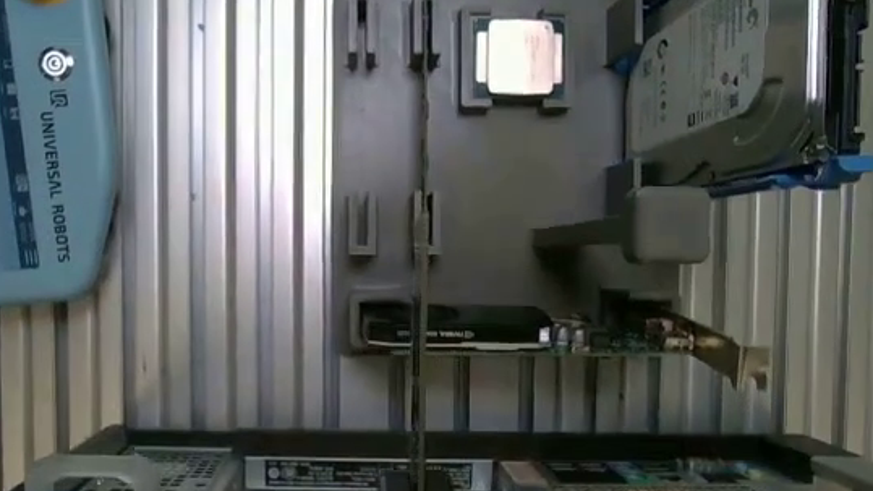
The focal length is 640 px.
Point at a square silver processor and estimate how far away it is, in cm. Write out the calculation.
Position in the image: (517, 49)
Endpoints: (475, 58), (562, 58)
Size in the image = 562 − 475 = 87 px
Actual size ≈ 5.0 cm
Distance from the camera = focal length × actual size / size in the image = 640 × 5.0 / 87 = 36.8 cm
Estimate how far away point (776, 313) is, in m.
0.392
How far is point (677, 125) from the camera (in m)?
0.318
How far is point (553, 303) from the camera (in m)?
0.379
